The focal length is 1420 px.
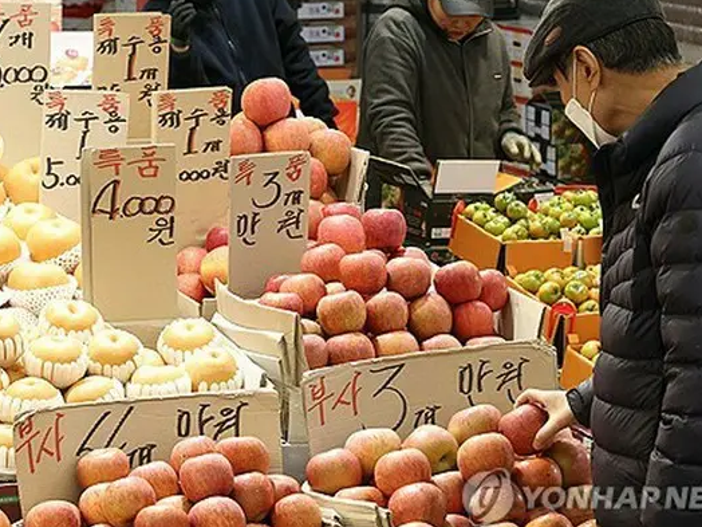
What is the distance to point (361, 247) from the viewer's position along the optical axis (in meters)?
3.06

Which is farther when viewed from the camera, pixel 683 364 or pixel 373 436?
pixel 373 436

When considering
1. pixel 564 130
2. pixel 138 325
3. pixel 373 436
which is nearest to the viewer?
pixel 373 436

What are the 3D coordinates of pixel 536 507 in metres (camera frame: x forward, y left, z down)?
(2.49, -0.33, 0.43)

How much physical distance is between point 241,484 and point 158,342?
0.59 metres

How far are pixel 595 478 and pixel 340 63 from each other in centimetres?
559

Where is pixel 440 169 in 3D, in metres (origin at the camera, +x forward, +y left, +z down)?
(4.92, -0.31, -0.33)

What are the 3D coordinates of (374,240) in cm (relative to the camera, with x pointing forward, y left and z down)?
(309, -5, -5)

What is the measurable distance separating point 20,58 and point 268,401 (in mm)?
1410

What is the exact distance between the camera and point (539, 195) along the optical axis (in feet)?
17.2

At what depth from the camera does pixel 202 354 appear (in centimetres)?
272

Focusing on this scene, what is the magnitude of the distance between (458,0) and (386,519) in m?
3.18

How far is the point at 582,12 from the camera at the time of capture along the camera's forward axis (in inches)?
88.8

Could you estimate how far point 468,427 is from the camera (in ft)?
8.49

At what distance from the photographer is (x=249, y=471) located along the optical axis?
238cm

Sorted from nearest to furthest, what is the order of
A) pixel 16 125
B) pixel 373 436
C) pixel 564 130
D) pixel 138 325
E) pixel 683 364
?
pixel 683 364, pixel 373 436, pixel 138 325, pixel 16 125, pixel 564 130

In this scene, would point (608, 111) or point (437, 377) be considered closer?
point (608, 111)

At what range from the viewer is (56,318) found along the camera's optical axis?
9.05ft

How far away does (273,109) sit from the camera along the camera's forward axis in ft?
11.3

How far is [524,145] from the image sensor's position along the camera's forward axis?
5566 millimetres

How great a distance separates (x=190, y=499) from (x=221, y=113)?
123 cm

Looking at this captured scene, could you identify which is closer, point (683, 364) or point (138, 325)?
point (683, 364)

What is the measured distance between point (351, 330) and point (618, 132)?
2.52ft
